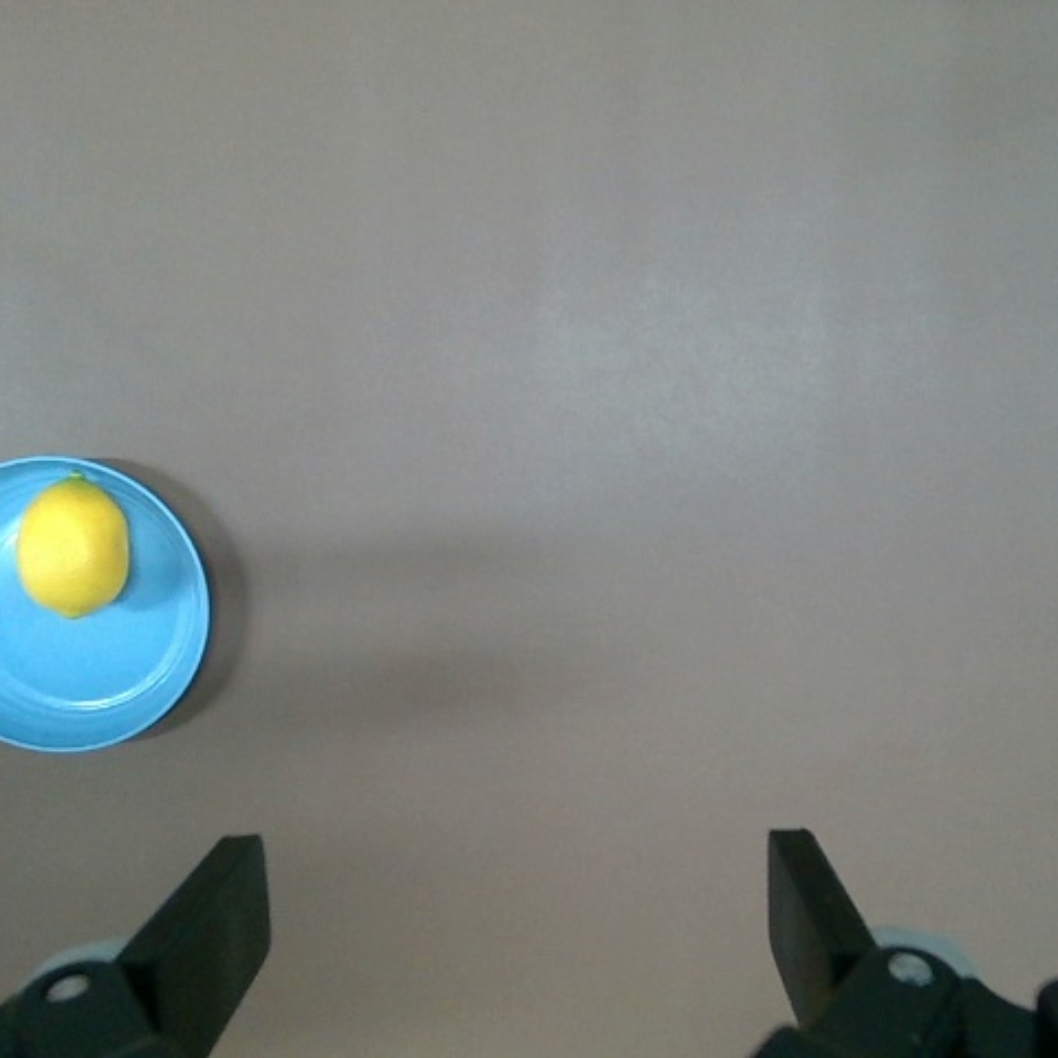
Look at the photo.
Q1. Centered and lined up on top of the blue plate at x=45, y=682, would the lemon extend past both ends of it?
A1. no

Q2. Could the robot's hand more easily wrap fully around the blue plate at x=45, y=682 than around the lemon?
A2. no

